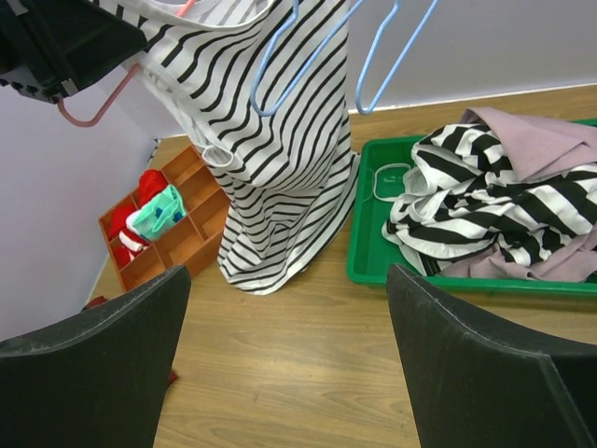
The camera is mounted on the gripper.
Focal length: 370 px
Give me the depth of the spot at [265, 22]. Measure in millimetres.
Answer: 356 millimetres
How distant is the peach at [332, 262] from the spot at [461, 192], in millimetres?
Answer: I can't tell, because I don't see any peach.
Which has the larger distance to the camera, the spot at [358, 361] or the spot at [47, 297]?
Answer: The spot at [47, 297]
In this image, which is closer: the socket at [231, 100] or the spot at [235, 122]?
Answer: This photo doesn't show any socket.
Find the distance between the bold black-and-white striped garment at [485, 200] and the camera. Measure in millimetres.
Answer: 463 millimetres
